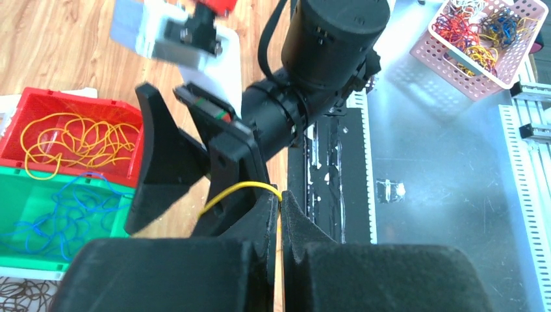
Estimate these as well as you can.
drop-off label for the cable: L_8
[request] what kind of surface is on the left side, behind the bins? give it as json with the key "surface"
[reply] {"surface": "light wood"}
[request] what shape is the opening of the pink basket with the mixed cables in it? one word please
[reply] rectangular
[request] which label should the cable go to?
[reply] it goes to L_8
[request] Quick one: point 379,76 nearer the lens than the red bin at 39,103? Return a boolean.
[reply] False
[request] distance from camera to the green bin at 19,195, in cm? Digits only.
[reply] 41.2
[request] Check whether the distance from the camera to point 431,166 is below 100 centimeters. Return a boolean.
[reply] True
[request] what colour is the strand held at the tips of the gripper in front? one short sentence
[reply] it's yellow.
